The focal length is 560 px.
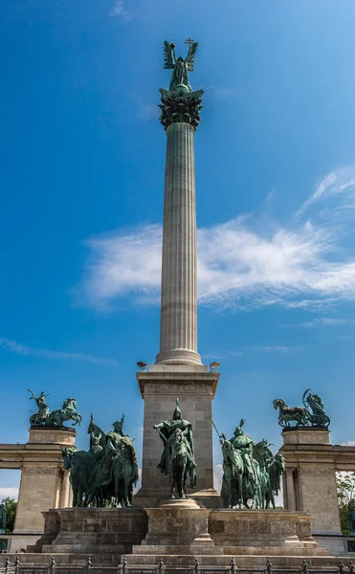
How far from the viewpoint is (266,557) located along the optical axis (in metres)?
21.4

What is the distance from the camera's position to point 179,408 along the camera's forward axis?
26312 millimetres

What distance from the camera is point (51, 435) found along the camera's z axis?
61875 mm

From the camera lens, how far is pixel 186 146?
33.4 m

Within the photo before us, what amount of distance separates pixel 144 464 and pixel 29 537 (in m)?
35.9

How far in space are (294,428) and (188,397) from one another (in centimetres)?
3864

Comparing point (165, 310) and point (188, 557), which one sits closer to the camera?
point (188, 557)

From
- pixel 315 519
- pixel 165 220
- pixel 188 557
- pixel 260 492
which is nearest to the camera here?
pixel 188 557

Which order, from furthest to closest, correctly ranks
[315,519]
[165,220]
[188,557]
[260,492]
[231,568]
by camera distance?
[315,519] → [165,220] → [260,492] → [188,557] → [231,568]

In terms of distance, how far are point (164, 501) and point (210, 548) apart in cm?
261

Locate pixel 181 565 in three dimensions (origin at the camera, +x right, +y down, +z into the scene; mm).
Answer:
(137, 9966, 20141)

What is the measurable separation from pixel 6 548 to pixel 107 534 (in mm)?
38158

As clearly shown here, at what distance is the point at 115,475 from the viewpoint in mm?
25719

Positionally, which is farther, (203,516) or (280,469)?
(280,469)

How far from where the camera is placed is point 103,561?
21734mm

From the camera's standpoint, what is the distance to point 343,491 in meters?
77.3

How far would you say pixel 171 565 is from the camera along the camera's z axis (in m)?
20.0

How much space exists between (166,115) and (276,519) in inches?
930

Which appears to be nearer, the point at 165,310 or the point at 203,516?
the point at 203,516

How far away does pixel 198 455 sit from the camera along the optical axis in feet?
86.0

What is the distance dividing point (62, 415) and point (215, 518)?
142 feet

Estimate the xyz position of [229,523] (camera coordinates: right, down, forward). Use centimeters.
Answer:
(213, 975, 2322)

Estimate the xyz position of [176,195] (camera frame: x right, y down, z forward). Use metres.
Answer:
(-0.05, -5.23, 32.25)
